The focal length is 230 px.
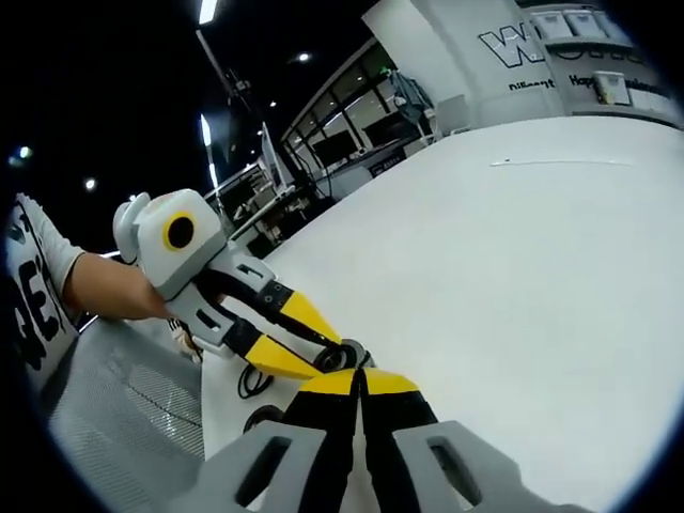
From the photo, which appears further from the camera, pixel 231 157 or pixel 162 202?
pixel 231 157

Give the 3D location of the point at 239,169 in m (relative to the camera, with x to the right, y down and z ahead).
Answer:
(-2.415, -2.005, 4.127)

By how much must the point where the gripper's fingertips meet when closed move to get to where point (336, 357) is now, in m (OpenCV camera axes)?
(-0.015, 0.000, 0.014)

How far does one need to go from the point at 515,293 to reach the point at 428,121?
8.572 feet

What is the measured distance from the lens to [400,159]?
2118 millimetres

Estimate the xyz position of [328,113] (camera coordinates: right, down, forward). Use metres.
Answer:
(-0.477, -2.952, 3.769)

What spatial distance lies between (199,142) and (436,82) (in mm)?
3675

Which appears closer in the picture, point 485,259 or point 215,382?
point 485,259

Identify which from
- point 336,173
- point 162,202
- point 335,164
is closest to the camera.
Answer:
point 162,202

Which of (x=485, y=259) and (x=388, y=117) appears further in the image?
(x=388, y=117)

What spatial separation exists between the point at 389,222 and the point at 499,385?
0.937ft

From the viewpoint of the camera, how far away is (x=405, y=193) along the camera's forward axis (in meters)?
0.43

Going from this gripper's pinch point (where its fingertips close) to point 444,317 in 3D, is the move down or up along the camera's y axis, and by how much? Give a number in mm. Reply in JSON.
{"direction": "up", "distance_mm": 23}

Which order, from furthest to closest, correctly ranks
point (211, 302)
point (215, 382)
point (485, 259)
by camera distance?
point (215, 382) > point (485, 259) > point (211, 302)

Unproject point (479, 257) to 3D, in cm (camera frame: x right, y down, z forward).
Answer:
(10.9, -0.5, 17.4)

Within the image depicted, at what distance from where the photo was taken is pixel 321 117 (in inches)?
154.94

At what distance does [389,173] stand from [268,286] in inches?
25.13

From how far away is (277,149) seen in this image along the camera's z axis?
64.5 centimetres

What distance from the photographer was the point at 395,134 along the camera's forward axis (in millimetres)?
2271

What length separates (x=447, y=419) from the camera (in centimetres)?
8.7

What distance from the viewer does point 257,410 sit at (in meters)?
0.12

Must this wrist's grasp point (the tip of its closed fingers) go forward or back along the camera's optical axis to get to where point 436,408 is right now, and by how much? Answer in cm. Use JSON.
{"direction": "back", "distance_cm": 3.0}

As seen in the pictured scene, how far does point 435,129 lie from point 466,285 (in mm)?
2538

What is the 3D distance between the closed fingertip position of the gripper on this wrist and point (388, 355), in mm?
28

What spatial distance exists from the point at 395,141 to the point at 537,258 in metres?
2.41

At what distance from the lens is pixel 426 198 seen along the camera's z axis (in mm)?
348

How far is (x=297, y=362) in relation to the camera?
0.419 feet
